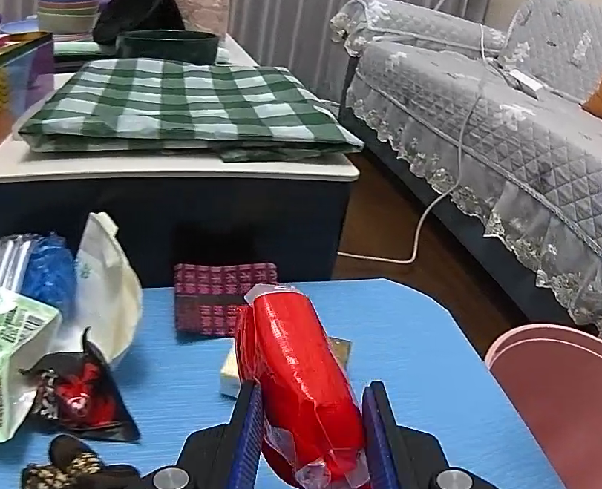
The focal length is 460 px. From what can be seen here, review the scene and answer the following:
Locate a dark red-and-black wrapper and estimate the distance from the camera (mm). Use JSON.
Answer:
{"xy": [82, 398], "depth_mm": 222}

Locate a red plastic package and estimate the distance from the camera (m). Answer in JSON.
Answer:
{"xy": [304, 383], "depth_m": 0.108}

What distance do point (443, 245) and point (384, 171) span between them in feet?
1.598

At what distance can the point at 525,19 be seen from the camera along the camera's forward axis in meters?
1.613

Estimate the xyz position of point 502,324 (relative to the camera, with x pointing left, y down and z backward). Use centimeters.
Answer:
(-42.4, 16.4, -88.7)

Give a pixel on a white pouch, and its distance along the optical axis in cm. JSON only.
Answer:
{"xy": [111, 278], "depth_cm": 27.0}

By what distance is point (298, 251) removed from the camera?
0.369 metres

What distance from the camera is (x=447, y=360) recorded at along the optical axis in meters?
0.328

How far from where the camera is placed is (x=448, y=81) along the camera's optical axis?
1.074 metres

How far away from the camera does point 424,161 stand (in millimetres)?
1182

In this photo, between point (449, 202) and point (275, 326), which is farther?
point (449, 202)

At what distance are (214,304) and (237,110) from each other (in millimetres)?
178

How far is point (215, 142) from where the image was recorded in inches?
12.84

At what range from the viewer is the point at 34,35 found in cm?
43.4

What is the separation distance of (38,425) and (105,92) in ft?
0.994

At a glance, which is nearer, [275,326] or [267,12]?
[275,326]

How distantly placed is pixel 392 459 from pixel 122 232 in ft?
0.927

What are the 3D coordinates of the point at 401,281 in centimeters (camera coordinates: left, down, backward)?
(-21.7, 7.9, -97.3)

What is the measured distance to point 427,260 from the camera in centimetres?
106.7

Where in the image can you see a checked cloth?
[182, 107]

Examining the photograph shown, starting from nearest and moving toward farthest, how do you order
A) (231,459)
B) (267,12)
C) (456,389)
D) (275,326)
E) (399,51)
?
(231,459), (275,326), (456,389), (399,51), (267,12)

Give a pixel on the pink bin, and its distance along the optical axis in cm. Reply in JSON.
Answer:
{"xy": [590, 420], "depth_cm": 43.5}
